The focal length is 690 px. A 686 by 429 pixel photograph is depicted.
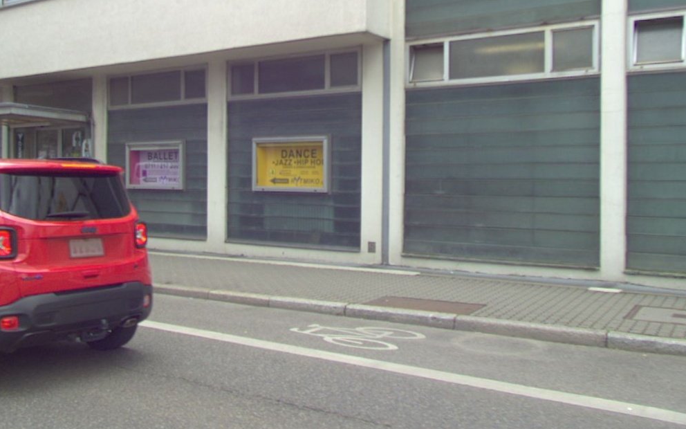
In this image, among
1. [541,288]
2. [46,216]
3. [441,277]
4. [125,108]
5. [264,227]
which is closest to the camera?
[46,216]

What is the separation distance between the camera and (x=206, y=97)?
13210 millimetres

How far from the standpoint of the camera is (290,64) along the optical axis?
1228cm

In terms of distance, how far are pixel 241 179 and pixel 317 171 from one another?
1.64 metres

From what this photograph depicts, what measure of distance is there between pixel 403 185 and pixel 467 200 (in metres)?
1.03

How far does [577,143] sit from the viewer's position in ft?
32.9

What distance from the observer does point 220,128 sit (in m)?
13.0

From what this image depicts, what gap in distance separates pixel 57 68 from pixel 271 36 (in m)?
5.53

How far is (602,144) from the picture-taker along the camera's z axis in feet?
32.3

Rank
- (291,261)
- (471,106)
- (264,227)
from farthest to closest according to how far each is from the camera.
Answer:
(264,227), (291,261), (471,106)

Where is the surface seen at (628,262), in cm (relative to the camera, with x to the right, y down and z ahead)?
(377, 61, 967)

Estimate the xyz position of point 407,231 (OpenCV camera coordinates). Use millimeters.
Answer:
(1019, 258, 11306)

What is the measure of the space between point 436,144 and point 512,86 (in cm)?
142

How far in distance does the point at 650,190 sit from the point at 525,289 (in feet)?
7.26

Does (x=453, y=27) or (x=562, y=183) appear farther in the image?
(x=453, y=27)

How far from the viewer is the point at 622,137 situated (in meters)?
9.66

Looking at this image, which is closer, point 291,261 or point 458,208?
point 458,208

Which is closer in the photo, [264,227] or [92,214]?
[92,214]

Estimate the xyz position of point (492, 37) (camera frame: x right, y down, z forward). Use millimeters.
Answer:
(2353, -2733, 11099)

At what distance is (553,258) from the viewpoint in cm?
1024

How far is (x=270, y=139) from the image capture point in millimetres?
12452

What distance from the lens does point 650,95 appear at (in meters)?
9.53

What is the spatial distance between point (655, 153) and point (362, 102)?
438 centimetres
